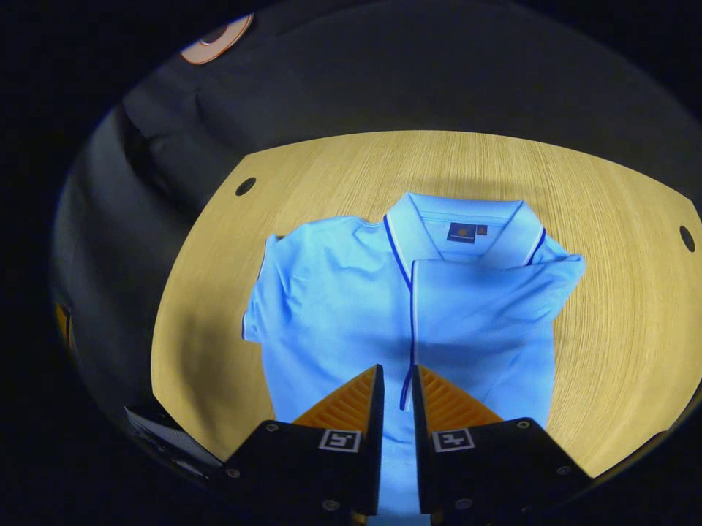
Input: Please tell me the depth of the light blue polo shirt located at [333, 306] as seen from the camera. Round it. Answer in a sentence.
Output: I'd estimate 9 inches.
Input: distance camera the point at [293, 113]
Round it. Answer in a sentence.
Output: That's 14 inches.
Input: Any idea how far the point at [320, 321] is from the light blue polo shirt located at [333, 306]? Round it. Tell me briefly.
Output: Straight line: 1 inch.
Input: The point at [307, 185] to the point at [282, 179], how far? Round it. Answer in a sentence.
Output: My estimate is 3 inches.
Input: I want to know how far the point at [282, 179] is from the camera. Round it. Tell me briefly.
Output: About 16 inches from the camera.
